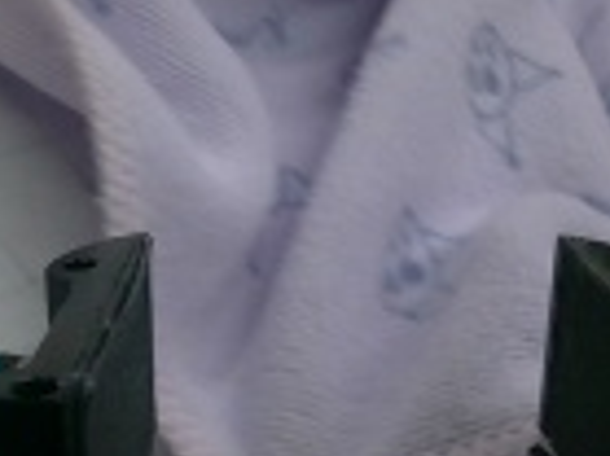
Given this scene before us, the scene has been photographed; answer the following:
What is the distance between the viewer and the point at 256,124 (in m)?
0.167

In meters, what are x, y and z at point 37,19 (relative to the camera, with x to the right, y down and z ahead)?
(-0.042, -0.032, 0.148)

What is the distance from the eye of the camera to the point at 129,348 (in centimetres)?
8.6

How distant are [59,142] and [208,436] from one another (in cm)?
6.8

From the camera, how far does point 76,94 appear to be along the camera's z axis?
145 mm

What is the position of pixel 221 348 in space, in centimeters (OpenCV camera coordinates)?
(-1.2, 1.7, 13.4)

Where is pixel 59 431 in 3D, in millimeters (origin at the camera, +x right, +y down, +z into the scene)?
(-18, 15, 69)

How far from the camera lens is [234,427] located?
4.78 inches

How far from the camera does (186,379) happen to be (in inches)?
4.92

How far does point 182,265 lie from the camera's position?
0.136 meters

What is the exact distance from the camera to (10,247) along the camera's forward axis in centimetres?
14.4

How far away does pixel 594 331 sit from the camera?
0.093 metres

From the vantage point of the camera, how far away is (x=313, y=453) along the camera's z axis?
0.117 m
